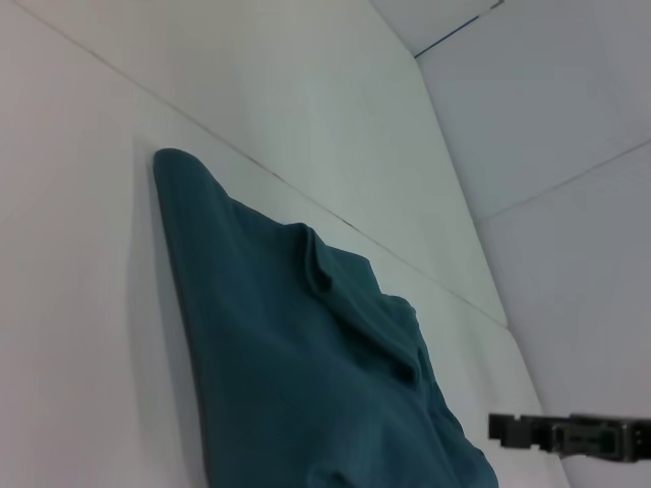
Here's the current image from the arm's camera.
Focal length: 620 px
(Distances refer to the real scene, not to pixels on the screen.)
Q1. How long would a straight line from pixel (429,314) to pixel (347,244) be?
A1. 15.7 centimetres

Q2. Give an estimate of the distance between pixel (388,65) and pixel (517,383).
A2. 52.4 centimetres

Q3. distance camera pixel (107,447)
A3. 26.3 centimetres

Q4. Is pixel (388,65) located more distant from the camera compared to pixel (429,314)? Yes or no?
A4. Yes

